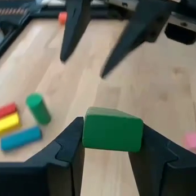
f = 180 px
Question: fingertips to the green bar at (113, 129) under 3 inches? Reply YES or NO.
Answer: YES

